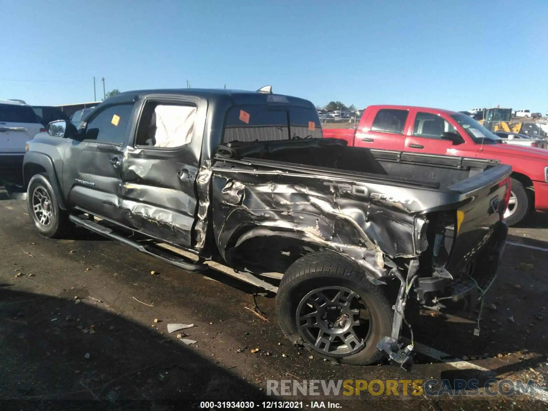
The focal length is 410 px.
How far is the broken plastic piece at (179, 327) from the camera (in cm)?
360.9
